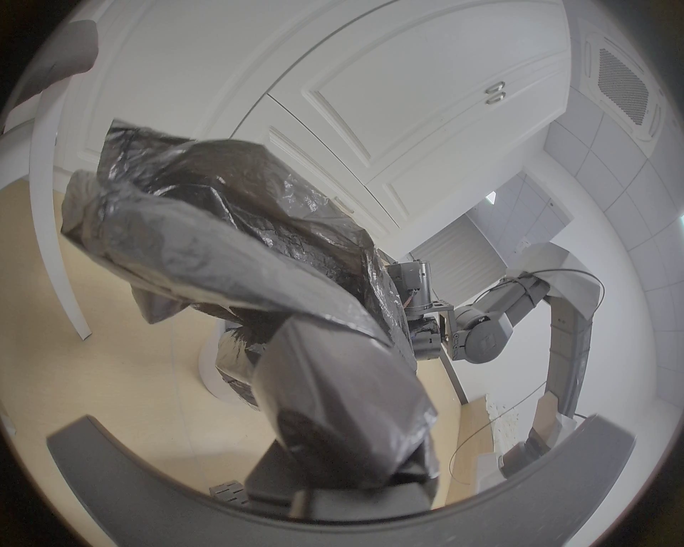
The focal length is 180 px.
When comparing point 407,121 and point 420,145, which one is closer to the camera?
point 407,121

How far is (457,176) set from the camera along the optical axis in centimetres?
68.2

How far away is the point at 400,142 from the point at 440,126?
0.529ft

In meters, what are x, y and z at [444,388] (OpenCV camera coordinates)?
(1.000, 1.112, 1.466)

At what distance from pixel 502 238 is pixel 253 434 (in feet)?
19.722

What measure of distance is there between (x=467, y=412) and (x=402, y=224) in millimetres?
2046

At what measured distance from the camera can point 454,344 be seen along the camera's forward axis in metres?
0.185

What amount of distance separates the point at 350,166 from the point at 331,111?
6.91 inches

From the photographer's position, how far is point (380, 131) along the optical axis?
0.427 meters

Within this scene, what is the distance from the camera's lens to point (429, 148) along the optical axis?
51.8 centimetres

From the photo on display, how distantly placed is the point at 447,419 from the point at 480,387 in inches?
30.60

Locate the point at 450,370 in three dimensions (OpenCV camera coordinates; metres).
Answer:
(1.262, 1.123, 1.798)

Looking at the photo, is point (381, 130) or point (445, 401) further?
point (445, 401)

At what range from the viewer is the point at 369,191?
613mm

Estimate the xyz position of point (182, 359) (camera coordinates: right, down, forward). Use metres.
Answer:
(-0.338, 0.182, 0.296)

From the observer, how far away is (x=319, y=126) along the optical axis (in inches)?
14.43

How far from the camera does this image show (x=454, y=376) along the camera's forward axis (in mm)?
1754

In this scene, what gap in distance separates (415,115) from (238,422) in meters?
0.901

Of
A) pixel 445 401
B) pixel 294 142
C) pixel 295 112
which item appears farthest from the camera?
pixel 445 401

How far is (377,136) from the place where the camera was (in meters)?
0.438

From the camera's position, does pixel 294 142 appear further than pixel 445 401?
No

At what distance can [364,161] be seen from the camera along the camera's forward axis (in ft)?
1.636

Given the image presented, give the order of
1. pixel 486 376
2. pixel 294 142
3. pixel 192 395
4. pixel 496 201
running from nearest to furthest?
1. pixel 192 395
2. pixel 294 142
3. pixel 486 376
4. pixel 496 201
